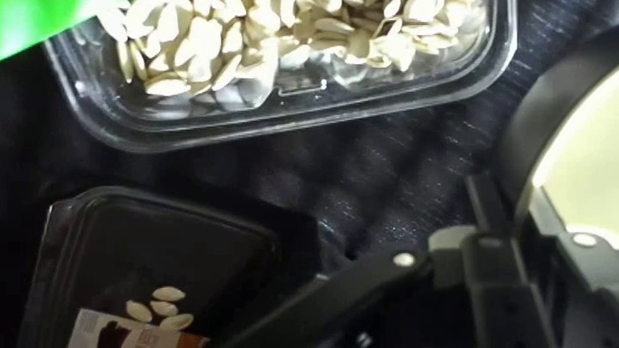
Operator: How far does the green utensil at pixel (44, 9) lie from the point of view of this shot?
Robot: The depth is 225 millimeters.
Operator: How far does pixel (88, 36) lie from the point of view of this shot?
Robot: The depth is 262 millimeters.
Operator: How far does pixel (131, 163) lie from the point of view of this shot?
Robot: The depth is 348 millimeters.
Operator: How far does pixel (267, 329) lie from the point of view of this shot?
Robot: The depth is 103 millimeters.
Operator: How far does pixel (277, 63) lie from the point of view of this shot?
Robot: The depth is 270 millimeters.
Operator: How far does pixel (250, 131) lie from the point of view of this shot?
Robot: The depth is 259 millimeters.
